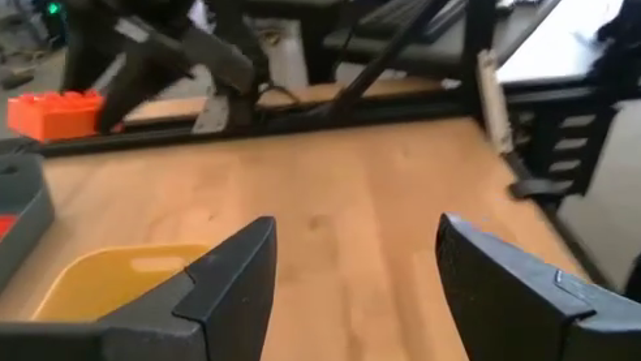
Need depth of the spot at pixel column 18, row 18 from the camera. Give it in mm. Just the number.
3804

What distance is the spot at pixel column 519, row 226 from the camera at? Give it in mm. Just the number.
475

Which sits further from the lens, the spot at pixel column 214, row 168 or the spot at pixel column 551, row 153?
spot at pixel column 551, row 153

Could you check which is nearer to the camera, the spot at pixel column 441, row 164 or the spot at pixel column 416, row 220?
spot at pixel column 416, row 220

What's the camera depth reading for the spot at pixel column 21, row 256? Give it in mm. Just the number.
483

